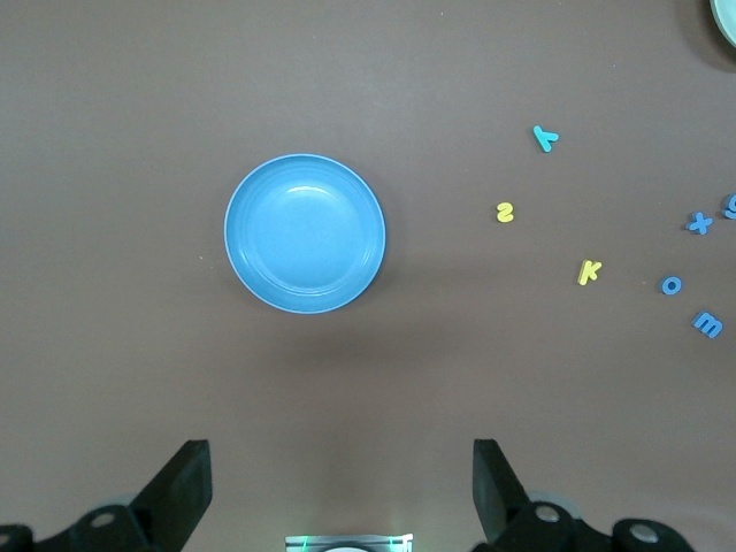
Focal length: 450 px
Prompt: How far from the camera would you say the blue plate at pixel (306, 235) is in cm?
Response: approximately 56.4 cm

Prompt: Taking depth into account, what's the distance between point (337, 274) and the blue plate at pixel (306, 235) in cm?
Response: approximately 6.3 cm

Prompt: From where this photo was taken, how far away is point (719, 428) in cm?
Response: approximately 64.3 cm

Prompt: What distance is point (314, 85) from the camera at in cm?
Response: approximately 53.1 cm

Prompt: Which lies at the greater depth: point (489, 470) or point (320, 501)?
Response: point (320, 501)

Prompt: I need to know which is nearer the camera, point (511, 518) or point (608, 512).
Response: point (511, 518)

